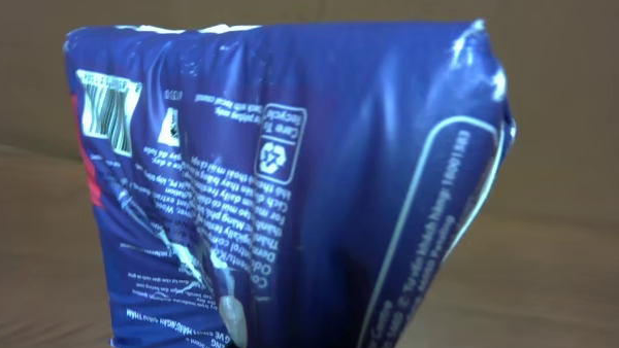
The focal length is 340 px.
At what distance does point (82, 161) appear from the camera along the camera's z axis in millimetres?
589

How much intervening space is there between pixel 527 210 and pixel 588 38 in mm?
324

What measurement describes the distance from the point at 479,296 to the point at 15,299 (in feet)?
2.14

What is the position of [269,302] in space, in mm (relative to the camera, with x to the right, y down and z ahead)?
(-9, 29, 74)

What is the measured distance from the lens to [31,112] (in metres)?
0.51

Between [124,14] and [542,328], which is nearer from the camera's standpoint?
[124,14]

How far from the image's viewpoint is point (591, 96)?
369 millimetres

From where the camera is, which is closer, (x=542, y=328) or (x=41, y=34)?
(x=41, y=34)

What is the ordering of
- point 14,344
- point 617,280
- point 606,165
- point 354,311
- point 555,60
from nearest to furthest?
point 354,311 < point 555,60 < point 14,344 < point 606,165 < point 617,280

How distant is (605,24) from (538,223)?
351 mm

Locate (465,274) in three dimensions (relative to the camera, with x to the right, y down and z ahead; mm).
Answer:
(235, 151, 501)

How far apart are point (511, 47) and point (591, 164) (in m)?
0.25

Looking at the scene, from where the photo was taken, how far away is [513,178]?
0.50 meters

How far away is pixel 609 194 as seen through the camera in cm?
50.3

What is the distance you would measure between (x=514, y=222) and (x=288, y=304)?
1.953 ft

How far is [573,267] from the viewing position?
515 millimetres

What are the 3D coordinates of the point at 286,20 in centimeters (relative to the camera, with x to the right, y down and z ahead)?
(-2.3, -15.6, 33.7)

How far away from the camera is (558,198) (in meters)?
0.53

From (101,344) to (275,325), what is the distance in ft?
1.60

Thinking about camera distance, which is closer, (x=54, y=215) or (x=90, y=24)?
(x=90, y=24)

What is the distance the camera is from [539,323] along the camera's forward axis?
0.47m

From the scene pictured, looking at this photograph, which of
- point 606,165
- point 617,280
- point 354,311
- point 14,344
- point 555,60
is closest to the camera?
point 354,311

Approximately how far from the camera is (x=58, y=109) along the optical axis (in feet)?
1.62
